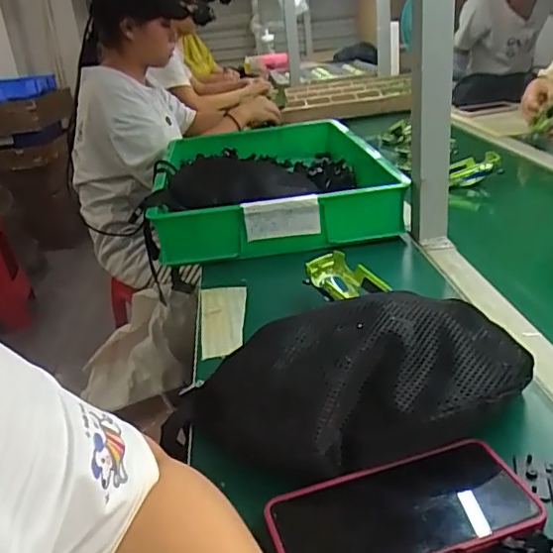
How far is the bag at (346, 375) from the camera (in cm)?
43.9
